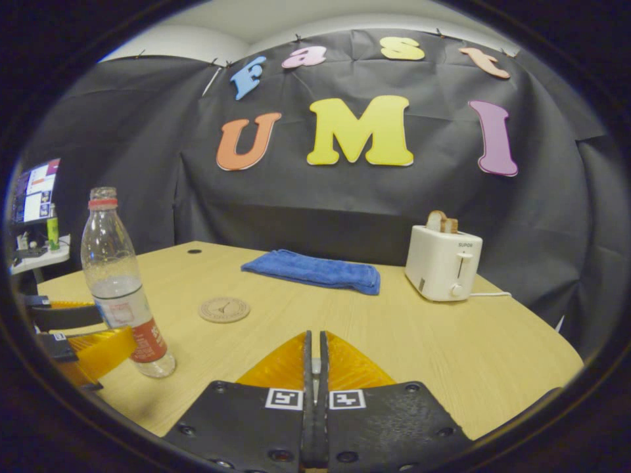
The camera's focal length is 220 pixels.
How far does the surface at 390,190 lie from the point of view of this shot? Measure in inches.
about 24 in
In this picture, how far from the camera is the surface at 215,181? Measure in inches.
about 33 in
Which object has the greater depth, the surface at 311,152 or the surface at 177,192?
the surface at 177,192
